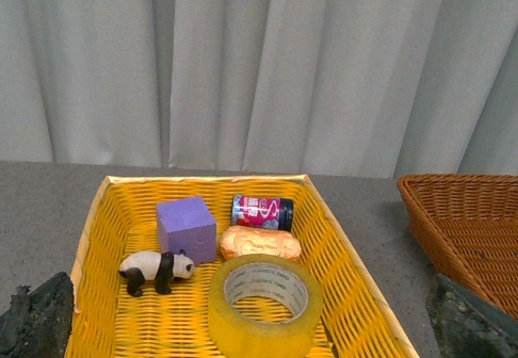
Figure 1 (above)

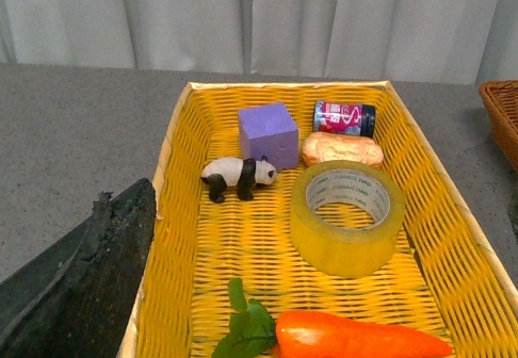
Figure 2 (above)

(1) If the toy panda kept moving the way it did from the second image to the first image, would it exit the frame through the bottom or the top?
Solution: The bottom.
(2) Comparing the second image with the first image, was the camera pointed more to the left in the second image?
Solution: Yes.
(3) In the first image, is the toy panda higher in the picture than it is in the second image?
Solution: No.
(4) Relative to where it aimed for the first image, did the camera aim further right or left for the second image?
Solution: Left.
